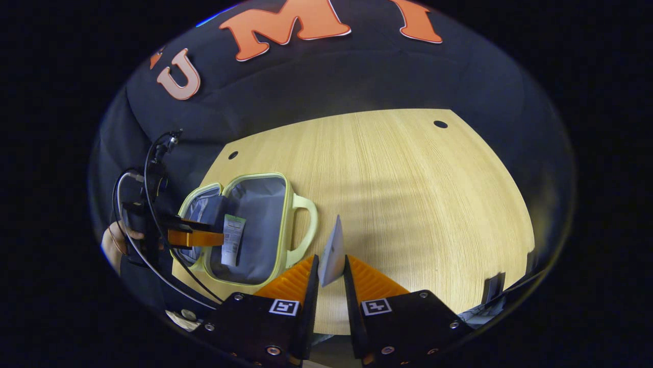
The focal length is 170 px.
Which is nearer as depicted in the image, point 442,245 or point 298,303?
point 298,303

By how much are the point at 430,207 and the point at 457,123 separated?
482mm

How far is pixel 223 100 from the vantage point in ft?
1.569

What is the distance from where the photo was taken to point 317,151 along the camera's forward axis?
0.526m

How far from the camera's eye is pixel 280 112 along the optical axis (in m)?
0.594

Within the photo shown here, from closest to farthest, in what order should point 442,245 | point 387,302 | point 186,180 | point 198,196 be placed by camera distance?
1. point 387,302
2. point 442,245
3. point 198,196
4. point 186,180

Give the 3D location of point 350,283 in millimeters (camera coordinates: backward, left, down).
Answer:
(-92, -15, 71)

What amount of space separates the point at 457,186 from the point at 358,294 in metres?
0.416

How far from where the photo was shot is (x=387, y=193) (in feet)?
1.222

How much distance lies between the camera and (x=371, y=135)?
1.688 ft

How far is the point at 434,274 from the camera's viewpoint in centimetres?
22.7

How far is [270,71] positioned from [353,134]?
1.302ft

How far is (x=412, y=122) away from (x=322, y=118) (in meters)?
0.381

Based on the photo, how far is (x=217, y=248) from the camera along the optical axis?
0.310m

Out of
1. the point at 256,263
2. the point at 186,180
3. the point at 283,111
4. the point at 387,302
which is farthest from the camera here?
the point at 186,180

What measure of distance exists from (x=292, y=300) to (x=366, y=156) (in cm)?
45.0

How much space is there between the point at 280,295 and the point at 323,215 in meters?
0.302

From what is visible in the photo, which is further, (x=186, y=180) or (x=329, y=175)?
(x=186, y=180)

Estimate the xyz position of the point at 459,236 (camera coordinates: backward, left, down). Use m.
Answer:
(-0.255, -0.285, 0.117)

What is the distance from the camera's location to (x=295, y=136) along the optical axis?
620 mm

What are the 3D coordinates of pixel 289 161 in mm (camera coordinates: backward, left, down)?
(-530, 126, -102)

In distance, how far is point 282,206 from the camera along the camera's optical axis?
0.388 m
